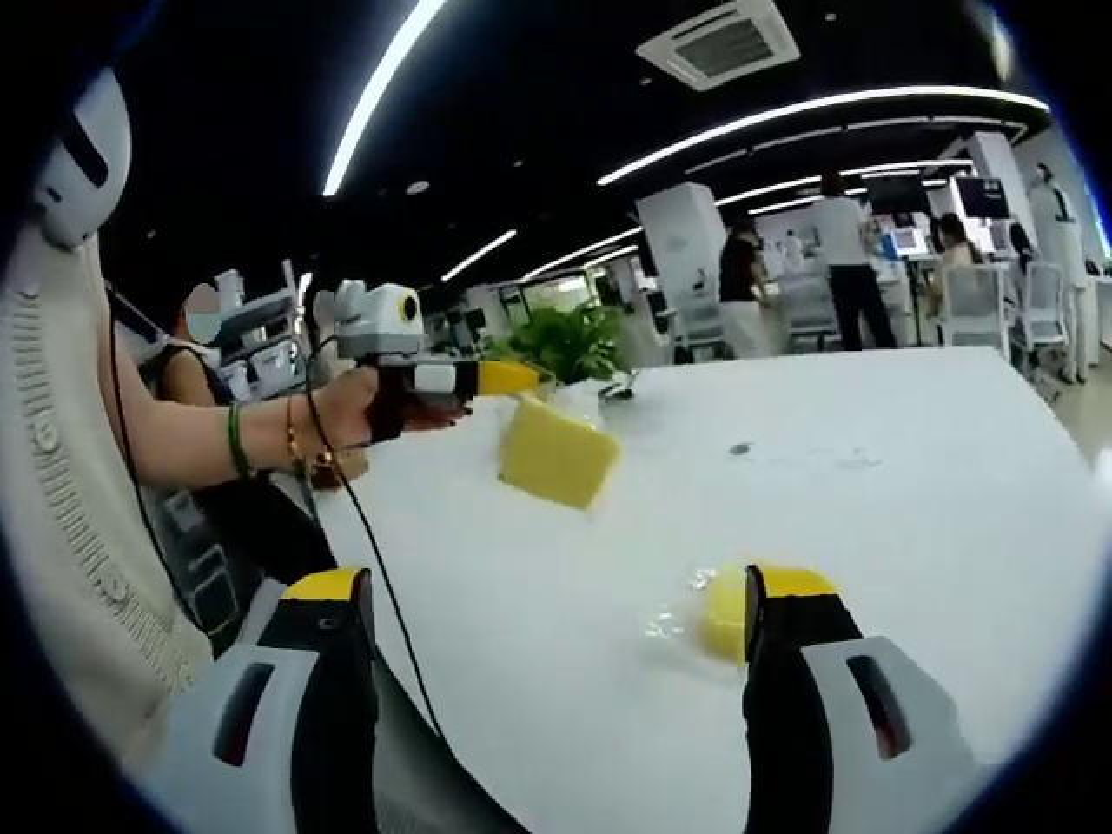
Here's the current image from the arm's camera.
[INFO] range to the potted plant: 33 inches
[INFO] gripper opening for the yellow silicone block: 3 inches
[INFO] camera range to the yellow silicone block: 11 inches
